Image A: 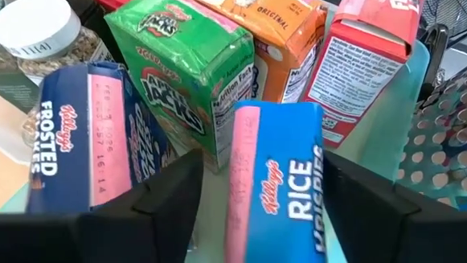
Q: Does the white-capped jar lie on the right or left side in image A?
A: left
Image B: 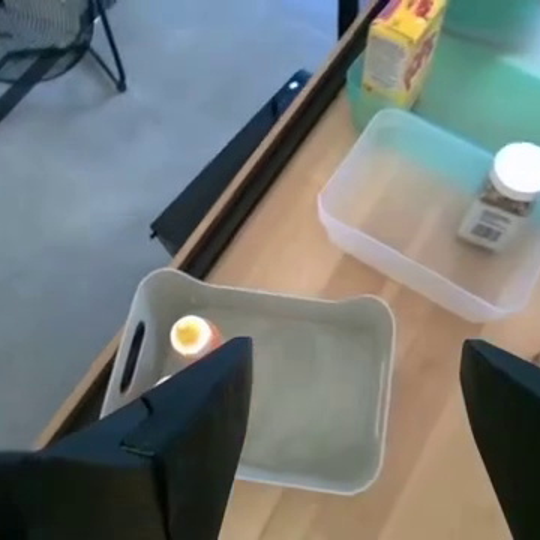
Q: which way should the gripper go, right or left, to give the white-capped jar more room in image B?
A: left
